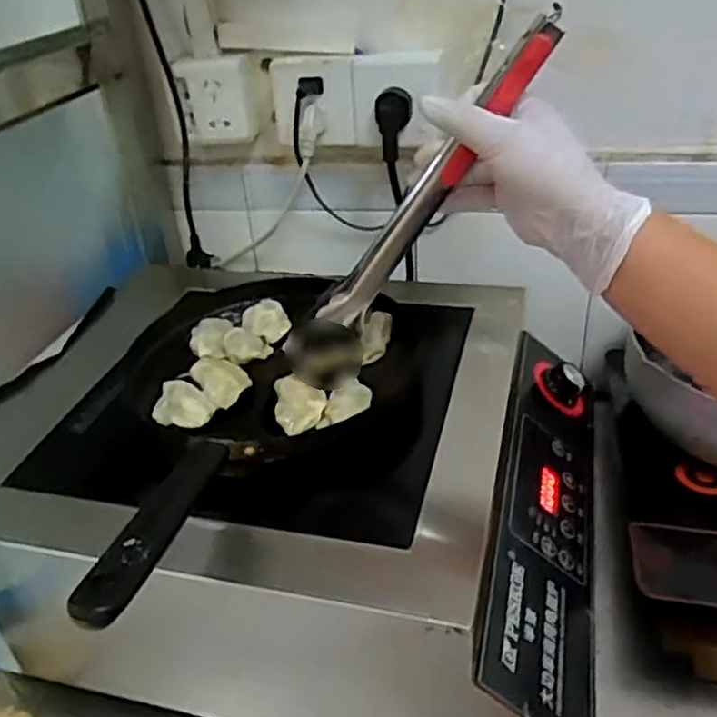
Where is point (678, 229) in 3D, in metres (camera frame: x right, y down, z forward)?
(0.184, -0.074, 0.403)

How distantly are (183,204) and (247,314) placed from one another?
0.320 metres

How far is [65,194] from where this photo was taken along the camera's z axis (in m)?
0.825

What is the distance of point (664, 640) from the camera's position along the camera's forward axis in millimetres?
598

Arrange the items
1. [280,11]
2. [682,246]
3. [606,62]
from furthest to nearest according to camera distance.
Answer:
1. [606,62]
2. [280,11]
3. [682,246]

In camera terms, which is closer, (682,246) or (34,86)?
(682,246)

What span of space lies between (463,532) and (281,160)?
0.503 metres

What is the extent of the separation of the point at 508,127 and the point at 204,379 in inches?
12.36

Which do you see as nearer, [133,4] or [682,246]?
[682,246]

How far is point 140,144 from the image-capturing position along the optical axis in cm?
87.4

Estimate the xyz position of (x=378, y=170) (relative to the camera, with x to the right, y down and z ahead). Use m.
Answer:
(0.024, -0.227, 0.846)

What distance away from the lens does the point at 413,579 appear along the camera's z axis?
2.083ft

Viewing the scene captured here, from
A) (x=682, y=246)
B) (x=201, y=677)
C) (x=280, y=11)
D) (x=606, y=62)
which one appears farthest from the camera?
(x=606, y=62)

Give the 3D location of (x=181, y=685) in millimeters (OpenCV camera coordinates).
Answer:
(-140, 257, 556)

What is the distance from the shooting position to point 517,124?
1.452 feet

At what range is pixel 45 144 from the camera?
78.3 cm

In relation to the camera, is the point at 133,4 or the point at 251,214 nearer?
the point at 133,4

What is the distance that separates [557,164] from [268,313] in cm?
32.8

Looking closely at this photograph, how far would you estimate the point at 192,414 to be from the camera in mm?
554

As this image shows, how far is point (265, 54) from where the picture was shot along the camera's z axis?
804 millimetres

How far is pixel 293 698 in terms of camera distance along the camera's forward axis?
53.3 centimetres

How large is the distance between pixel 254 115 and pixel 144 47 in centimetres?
14.4

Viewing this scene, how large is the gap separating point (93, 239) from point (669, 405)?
2.223 feet
